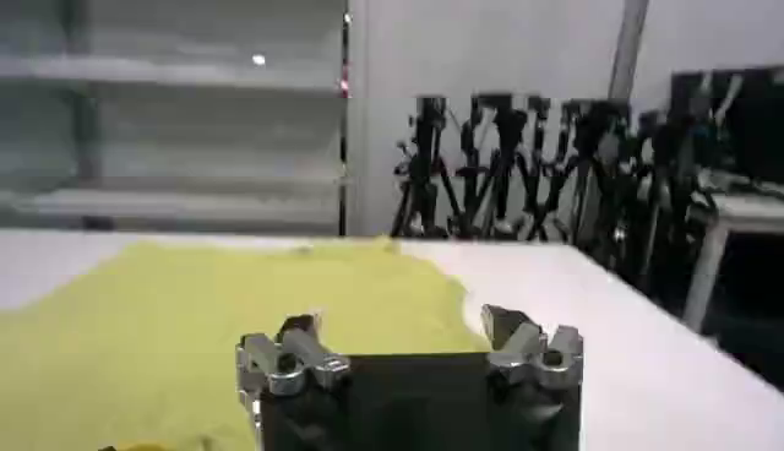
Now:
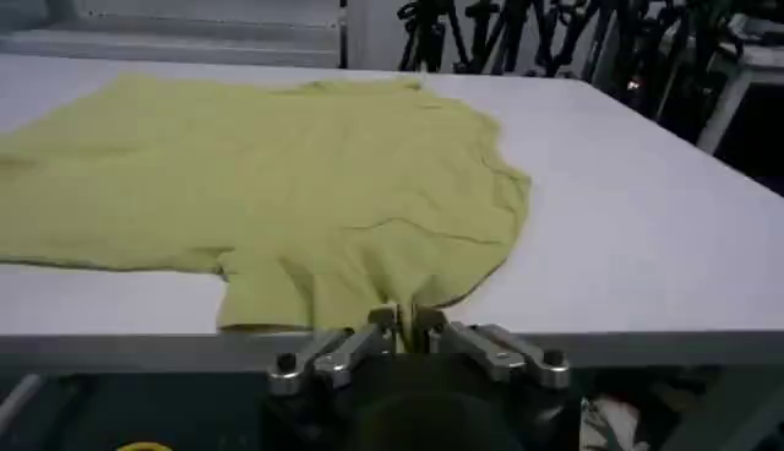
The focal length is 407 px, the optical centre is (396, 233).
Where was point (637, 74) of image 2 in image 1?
[621, 220]
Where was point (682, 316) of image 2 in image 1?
out of view
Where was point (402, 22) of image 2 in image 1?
[398, 180]
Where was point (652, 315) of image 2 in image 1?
out of view
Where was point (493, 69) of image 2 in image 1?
[483, 218]
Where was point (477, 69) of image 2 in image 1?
[468, 220]
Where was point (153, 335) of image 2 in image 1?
out of view
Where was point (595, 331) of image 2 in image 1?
out of view
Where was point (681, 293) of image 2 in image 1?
out of view
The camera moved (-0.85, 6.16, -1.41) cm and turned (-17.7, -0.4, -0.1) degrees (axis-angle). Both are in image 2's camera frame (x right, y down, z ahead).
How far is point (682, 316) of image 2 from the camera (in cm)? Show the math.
In image 1: out of view, so can't triangulate
Depth ≈ 23.9 cm
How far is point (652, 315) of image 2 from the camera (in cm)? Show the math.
In image 1: out of view, so can't triangulate
Depth ≈ 23.9 cm
